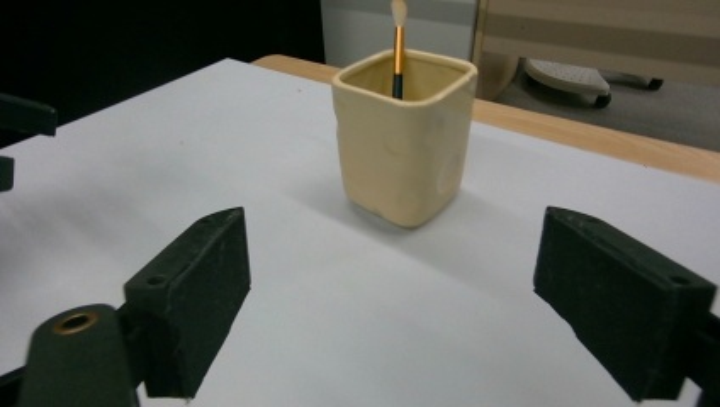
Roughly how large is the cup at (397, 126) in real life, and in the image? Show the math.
True size ≈ 13.3 cm
Endpoints: (385, 219), (408, 49)
Size in pixels = √((408 - 385)² + (219 - 49)²) = 172 px
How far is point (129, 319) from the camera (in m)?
0.06
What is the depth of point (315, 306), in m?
0.24
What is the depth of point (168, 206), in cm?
33.1
